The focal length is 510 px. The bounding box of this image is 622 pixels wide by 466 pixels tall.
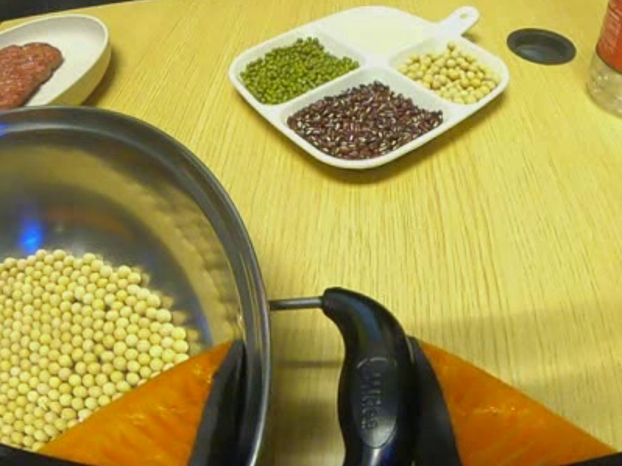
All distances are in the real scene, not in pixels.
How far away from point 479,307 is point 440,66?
20.0 cm

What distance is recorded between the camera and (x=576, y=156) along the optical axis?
26.5 centimetres

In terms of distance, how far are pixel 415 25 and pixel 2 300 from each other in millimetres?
354

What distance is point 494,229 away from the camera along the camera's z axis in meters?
0.241

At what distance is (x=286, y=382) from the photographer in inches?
8.04

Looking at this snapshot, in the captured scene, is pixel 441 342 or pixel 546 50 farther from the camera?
pixel 546 50

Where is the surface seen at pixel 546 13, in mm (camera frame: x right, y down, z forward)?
(222, -223, 387)

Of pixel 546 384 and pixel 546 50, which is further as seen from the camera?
pixel 546 50

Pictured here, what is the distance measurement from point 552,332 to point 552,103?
0.613 feet

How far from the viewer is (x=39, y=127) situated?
208 millimetres

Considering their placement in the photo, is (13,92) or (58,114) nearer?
(58,114)

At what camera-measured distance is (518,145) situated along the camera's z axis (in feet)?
0.911

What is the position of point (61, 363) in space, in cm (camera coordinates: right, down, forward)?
(-10.7, 7.0, 19.5)

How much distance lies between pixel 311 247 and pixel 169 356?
0.094 metres

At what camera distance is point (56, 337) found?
204 mm

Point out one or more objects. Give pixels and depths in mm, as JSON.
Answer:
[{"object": "divided dish", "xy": [367, 84], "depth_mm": 318}]

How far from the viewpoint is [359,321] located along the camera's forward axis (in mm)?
140

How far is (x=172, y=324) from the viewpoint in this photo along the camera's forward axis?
204mm
